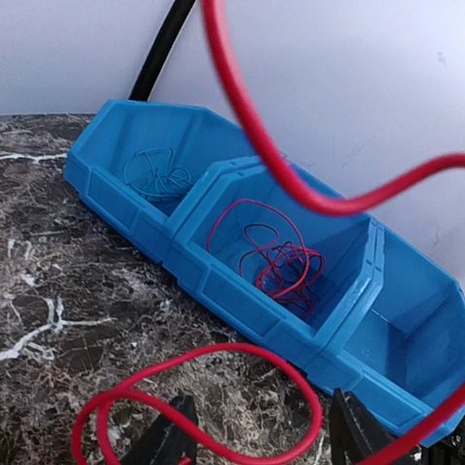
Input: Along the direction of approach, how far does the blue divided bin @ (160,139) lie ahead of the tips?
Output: 36 centimetres
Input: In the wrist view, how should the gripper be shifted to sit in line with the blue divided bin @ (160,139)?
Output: 13 centimetres left, then 3 centimetres up
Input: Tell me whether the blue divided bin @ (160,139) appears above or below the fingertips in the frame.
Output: above
